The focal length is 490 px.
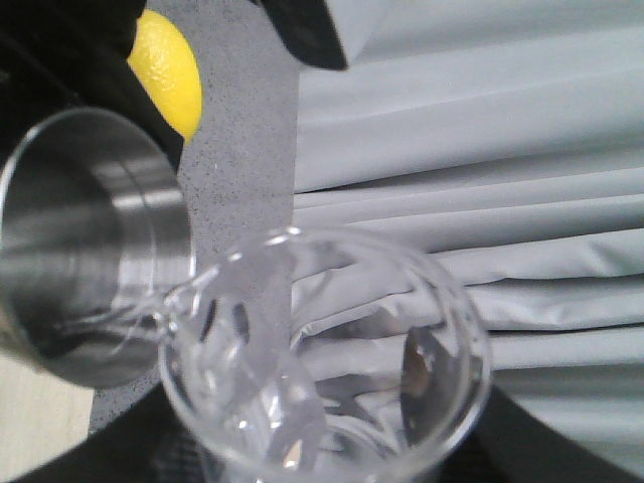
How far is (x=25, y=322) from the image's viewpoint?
0.091 m

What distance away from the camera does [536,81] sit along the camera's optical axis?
2.025ft

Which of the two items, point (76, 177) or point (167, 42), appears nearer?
point (76, 177)

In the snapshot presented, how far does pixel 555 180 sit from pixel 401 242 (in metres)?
0.180

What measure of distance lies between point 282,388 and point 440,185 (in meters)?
0.550

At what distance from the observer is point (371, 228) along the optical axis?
0.588 metres

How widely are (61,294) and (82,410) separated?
21.1 cm

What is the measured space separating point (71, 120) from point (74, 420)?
0.238 meters

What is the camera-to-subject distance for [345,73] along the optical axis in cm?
70.6

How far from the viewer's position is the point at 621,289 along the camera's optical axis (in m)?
0.506

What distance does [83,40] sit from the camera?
124 mm

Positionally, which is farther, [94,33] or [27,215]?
[94,33]

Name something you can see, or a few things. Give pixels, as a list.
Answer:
- clear glass beaker (332, 343)

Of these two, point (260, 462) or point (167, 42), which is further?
point (167, 42)

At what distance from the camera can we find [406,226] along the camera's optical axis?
1.887ft

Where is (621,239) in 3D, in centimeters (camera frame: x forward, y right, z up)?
(49.9, 29.7, -0.9)

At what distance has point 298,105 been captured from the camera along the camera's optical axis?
0.694 metres

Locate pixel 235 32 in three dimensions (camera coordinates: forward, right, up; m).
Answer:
(0.525, -0.095, 0.210)
